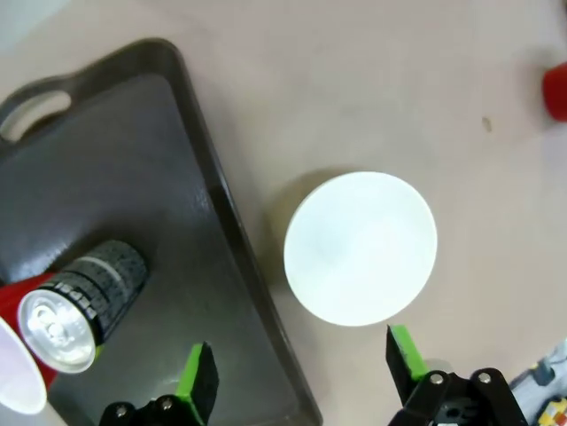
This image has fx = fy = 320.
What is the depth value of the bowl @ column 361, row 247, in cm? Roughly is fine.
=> 21 cm.
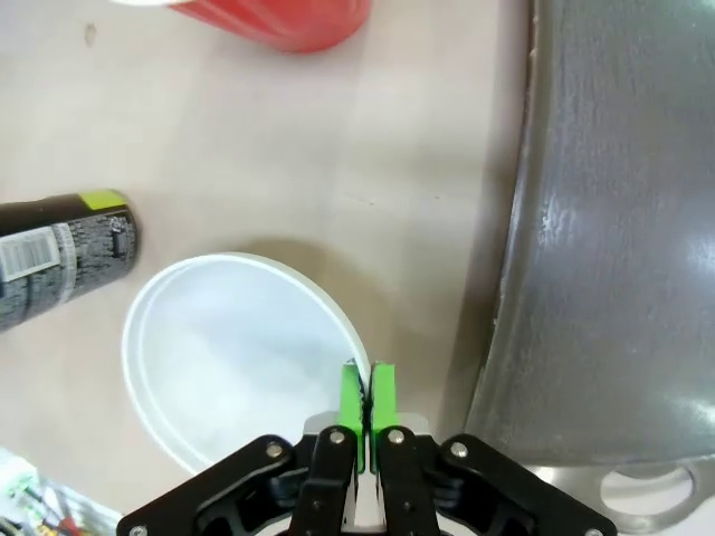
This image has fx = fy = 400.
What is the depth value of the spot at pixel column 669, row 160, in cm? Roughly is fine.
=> 15 cm.
